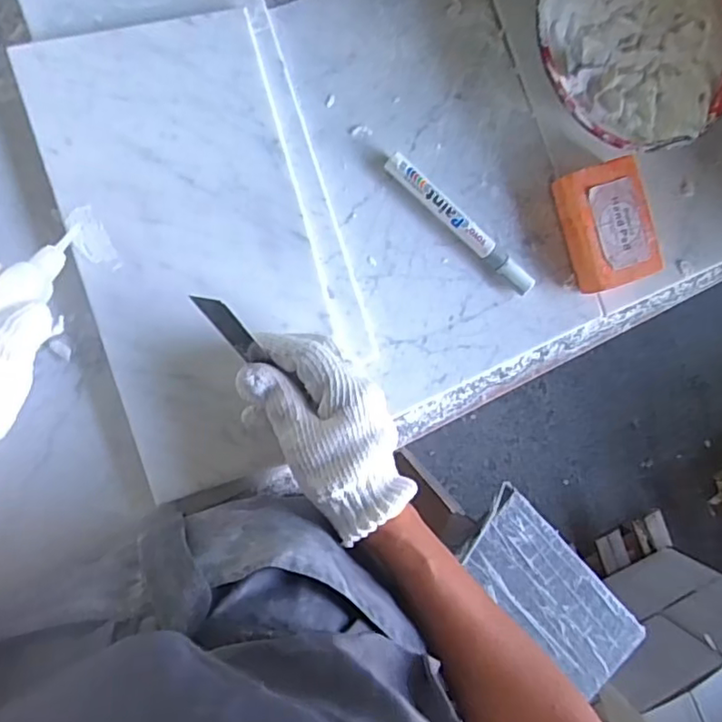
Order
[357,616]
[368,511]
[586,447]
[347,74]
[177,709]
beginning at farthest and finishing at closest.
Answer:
[586,447], [347,74], [368,511], [357,616], [177,709]

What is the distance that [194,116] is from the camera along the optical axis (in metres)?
0.412

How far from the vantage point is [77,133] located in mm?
398

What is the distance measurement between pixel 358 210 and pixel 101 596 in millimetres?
305

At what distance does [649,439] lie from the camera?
147.3 cm

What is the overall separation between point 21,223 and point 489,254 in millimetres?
328

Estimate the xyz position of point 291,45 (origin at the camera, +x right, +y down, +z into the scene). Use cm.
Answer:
(-5.0, -22.5, 44.1)

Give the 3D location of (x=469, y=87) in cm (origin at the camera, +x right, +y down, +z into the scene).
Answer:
(8.4, -21.1, 47.4)

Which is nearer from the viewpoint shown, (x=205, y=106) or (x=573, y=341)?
(x=205, y=106)

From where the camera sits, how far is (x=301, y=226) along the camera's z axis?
1.401ft

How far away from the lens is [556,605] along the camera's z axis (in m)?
0.676

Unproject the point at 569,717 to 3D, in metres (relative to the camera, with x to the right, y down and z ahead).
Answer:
(0.117, 0.200, 0.331)

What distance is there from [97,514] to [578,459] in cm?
120.8

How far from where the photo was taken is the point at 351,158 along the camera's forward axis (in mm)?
453

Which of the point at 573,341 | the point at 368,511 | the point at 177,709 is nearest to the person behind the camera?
the point at 177,709

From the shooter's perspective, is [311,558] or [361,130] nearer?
[311,558]

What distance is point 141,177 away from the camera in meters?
0.406

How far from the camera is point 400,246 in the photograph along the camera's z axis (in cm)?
46.2

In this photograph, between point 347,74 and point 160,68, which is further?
point 347,74

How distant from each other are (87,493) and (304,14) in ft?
1.222

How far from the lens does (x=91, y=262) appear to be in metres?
0.399

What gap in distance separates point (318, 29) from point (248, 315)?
0.214 metres

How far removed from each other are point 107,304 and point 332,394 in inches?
6.45
